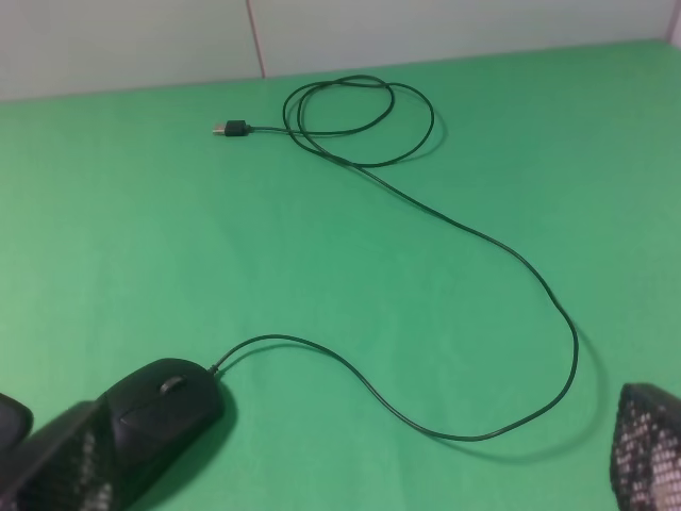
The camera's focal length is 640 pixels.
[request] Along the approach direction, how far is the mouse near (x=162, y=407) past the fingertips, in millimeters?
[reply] 223 mm
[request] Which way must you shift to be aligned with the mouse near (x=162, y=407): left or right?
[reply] left
